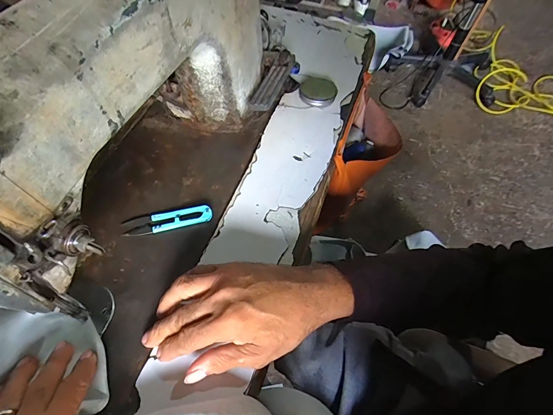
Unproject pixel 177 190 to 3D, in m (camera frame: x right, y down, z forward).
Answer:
(-0.126, -0.021, 0.403)

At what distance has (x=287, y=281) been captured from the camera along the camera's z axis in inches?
11.51

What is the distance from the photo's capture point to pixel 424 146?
1.515 metres

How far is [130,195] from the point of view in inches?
15.45

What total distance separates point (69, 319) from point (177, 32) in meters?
0.283

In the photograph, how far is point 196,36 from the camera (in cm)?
29.3

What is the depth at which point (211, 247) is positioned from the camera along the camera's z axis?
0.354 meters

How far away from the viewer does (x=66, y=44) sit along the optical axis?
7.13 inches

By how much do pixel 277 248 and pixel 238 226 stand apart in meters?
0.051

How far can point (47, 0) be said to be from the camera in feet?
0.616

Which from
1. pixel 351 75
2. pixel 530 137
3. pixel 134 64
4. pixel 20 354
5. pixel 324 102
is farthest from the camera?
pixel 530 137

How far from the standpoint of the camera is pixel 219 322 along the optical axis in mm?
253

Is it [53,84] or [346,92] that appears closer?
[53,84]

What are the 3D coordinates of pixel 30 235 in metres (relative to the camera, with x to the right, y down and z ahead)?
(-0.149, 0.017, 0.185)

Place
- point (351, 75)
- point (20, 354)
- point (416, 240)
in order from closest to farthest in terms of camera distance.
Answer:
1. point (20, 354)
2. point (351, 75)
3. point (416, 240)

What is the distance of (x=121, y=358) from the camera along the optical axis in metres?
0.290

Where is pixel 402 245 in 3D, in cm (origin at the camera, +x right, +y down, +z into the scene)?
(41.8, 13.2, 111.5)

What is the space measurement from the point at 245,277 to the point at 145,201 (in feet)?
0.601

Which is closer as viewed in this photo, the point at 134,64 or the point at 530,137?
the point at 134,64

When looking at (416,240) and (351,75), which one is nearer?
(351,75)

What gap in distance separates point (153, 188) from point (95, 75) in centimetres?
21.4

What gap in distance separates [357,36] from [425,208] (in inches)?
36.36

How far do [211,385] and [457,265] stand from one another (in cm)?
28.0
